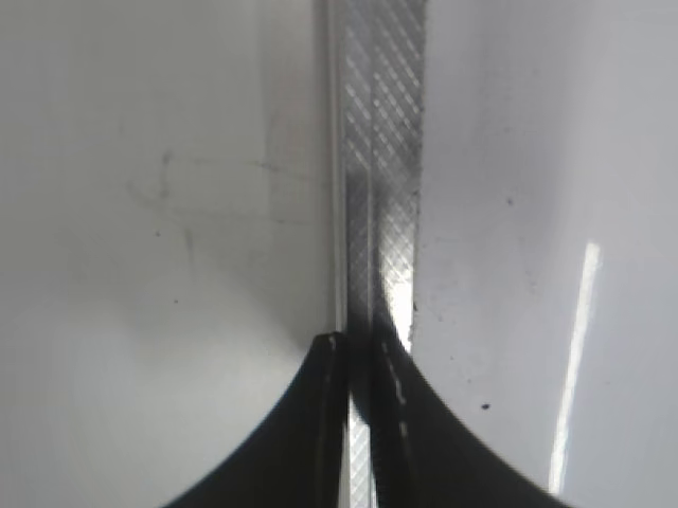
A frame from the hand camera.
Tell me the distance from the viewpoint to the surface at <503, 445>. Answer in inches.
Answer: About 6 inches.
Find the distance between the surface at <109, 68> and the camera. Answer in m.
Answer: 0.10 meters, roughly.
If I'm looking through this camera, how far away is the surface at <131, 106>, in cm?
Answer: Approximately 10 centimeters.
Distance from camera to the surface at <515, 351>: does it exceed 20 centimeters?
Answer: no
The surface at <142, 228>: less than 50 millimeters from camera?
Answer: no
